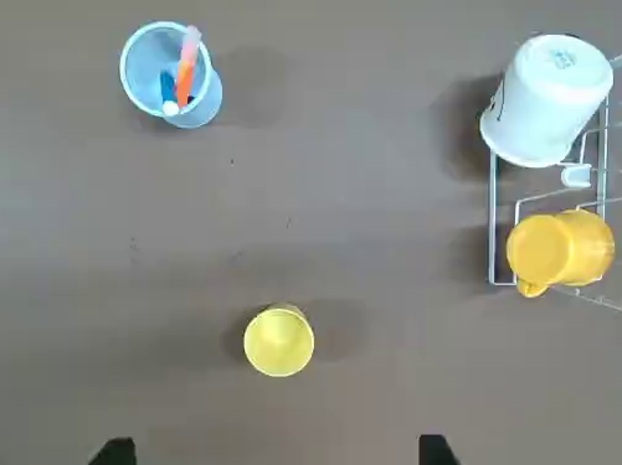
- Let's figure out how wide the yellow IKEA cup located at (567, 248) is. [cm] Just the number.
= 6.8
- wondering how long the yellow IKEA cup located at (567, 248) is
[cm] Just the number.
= 9.7
